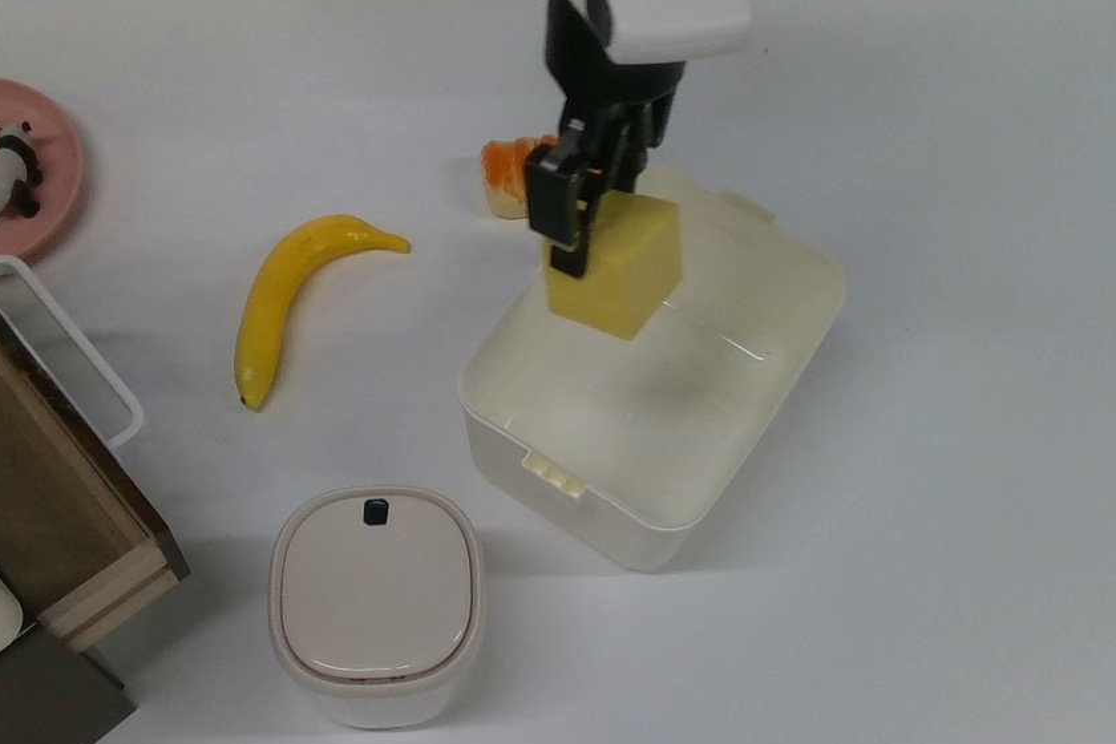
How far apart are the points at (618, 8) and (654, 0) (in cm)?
1.6
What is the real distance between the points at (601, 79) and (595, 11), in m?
0.058
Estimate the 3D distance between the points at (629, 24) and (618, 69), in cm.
7.5
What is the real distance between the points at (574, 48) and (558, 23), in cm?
1.5
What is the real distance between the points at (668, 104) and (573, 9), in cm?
13.4
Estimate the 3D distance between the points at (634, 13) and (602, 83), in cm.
8.3
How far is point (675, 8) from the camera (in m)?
0.509
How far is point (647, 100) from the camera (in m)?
0.598
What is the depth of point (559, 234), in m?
0.641
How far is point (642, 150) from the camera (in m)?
0.674
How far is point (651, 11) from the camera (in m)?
0.507
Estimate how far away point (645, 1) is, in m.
0.508
